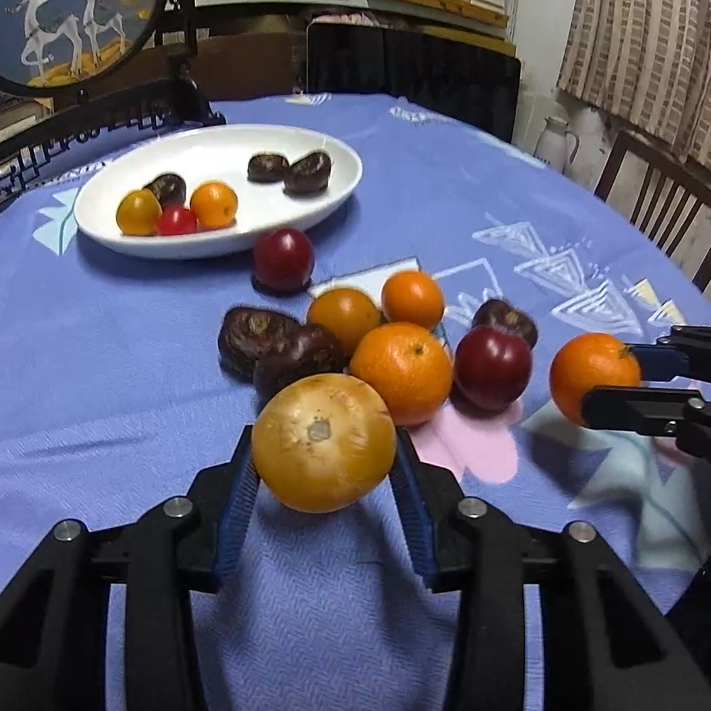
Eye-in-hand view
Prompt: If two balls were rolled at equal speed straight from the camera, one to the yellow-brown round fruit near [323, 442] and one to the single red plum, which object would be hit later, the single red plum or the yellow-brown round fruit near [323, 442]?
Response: the single red plum

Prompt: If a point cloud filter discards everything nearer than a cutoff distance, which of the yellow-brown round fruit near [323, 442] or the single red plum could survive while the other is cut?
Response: the single red plum

